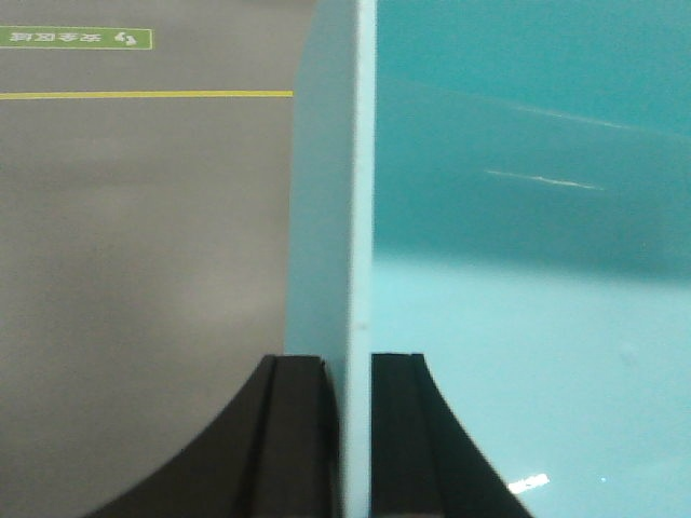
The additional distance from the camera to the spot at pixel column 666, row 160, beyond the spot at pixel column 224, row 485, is 20.3 cm.
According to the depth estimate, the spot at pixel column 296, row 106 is 23.8 cm from the camera.
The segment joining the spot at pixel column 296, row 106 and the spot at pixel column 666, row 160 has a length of 18.8 cm.
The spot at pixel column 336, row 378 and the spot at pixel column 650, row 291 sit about 19.9 cm from each other.
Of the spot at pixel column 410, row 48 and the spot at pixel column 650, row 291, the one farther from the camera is the spot at pixel column 650, row 291.
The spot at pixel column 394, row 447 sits 7.8 cm from the camera.
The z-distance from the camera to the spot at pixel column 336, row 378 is 10.0 cm.
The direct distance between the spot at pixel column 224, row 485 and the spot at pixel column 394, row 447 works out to 2.5 cm.
